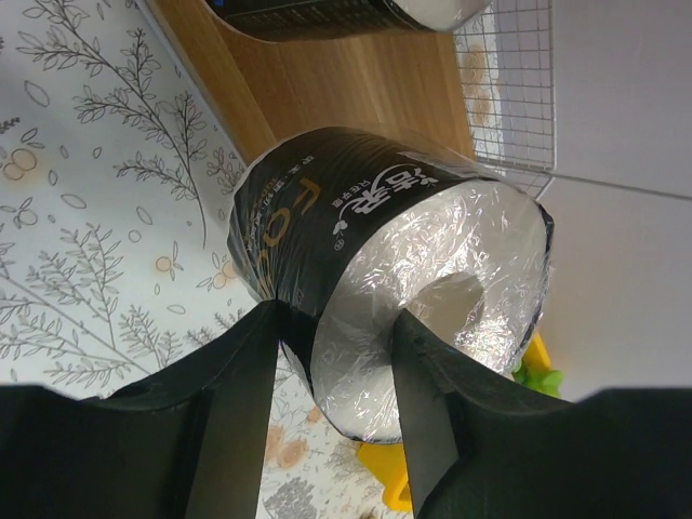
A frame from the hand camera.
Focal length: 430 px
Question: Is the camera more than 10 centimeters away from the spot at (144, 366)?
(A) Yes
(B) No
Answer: (A) Yes

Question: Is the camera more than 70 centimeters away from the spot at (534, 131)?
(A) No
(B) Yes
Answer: (A) No

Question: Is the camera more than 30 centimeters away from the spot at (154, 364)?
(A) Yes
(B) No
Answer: (B) No

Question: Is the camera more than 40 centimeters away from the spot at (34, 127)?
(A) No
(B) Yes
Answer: (A) No

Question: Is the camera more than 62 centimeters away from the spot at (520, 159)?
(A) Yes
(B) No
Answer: (B) No

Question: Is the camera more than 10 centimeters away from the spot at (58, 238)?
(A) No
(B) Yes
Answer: (B) Yes

